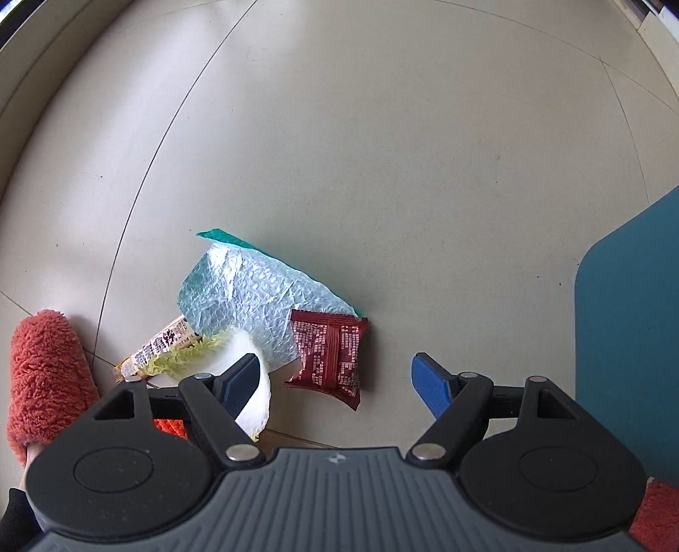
Along the optical axis, pixel 520,118 is offset behind pixel 257,422 by 2.2 inches.
Comparing pixel 570,374 and pixel 548,407, the more distant object is pixel 570,374.
Pixel 570,374 and pixel 548,407 are 8.2 inches apart.
From the viewpoint of this photo, pixel 394,57 is 11.5 inches away.
From pixel 297,14 to pixel 520,118 it is 13.0 inches.
In the comparison between pixel 230,334 and pixel 297,14, the closer to the camera is pixel 230,334.
The real-world distance between pixel 394,57 and pixel 257,422 is approximately 15.4 inches.
